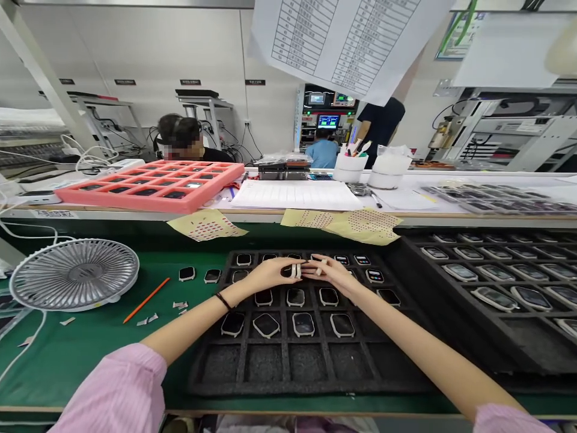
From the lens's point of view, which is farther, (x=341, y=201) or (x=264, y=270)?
(x=341, y=201)

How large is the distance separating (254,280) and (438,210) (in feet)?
1.49

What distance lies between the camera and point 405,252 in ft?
1.61

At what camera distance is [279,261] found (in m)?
0.41

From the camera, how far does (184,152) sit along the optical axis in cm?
103.3

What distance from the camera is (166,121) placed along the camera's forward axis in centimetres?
89.9

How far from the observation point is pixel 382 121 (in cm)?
180.6

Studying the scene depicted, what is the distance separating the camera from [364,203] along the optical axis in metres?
0.47

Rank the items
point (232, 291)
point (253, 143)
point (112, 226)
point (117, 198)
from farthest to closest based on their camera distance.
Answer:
point (253, 143), point (112, 226), point (117, 198), point (232, 291)

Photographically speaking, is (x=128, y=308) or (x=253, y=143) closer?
(x=128, y=308)

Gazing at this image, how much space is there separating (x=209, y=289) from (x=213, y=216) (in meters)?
0.24

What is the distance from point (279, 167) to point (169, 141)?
2.329 ft

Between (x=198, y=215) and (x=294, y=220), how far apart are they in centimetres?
21.8

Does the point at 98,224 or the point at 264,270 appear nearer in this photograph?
the point at 264,270

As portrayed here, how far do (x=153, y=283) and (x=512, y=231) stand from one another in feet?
3.27

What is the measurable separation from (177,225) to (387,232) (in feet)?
1.67

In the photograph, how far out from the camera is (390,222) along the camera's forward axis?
454 millimetres

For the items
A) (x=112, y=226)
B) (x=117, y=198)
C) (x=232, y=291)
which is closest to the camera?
(x=232, y=291)

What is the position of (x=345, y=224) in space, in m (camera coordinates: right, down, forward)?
(0.134, 0.026, 0.456)

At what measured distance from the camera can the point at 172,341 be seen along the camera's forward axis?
0.861 feet

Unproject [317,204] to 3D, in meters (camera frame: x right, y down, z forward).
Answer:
(0.064, -0.034, 0.435)

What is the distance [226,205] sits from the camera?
42.4 centimetres

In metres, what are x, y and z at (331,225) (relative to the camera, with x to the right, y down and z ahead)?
(0.101, 0.029, 0.456)
